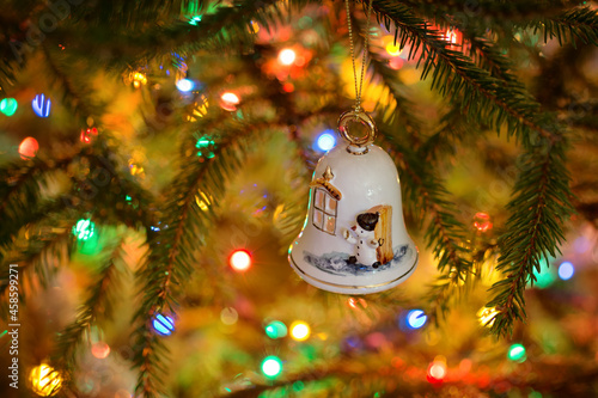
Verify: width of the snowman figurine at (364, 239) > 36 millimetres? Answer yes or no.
no
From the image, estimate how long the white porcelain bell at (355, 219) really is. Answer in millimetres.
It's about 82 millimetres long.
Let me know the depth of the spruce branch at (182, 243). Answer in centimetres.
Close to 33 centimetres.
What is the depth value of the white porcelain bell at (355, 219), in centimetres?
That's 32 centimetres.
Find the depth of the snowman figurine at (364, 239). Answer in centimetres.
Approximately 32 centimetres.
